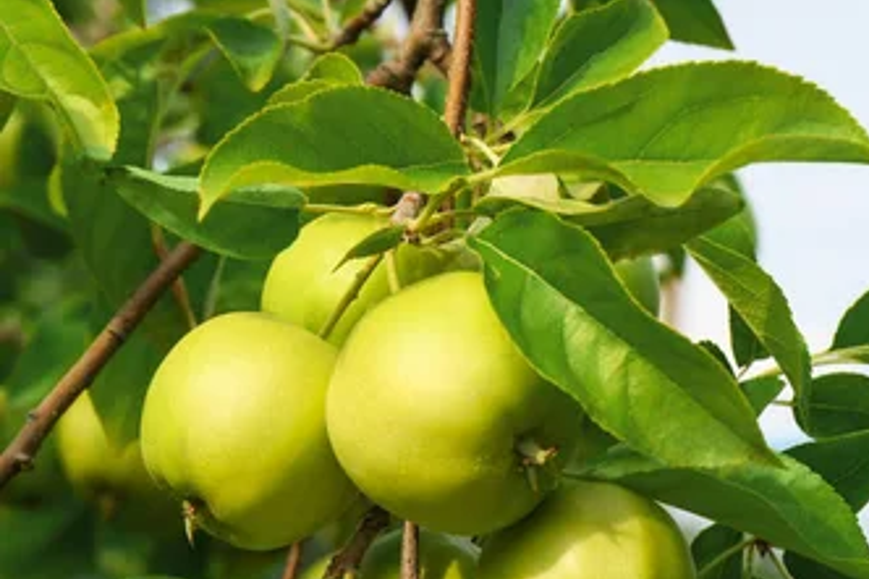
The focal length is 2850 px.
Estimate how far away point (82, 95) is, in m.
0.807
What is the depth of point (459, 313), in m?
0.739
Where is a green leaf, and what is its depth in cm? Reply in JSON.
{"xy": [694, 129], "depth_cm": 71.4}
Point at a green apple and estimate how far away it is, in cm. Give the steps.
Pixel: (446, 412)
Edges: (378, 307), (514, 520)
Size in the image = sqrt((514 - 378)^2 + (520 - 307)^2) = 253 px
True size: about 6.5 cm
Depth = focal length * true size / size in the image = 2850 * 6.5 / 253 = 73.2 cm
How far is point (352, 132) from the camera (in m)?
0.730
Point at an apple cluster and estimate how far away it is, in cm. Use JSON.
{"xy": [485, 575], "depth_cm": 78.5}
